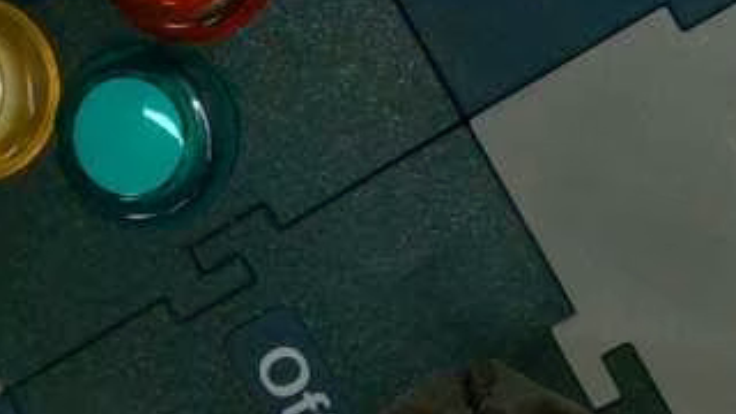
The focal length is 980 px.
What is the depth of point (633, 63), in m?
0.158
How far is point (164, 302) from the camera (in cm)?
17.6
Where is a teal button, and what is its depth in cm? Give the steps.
Pixel: (132, 139)
Edges: (81, 106), (181, 171)
Span in pixels = √((181 - 81)² + (171 - 106)²) = 119 px
Actual span ≈ 2.0 cm
Distance = focal length · actual span / span in pixels = 980 · 2.0 / 119 = 16.5 cm
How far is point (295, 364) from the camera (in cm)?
17.3
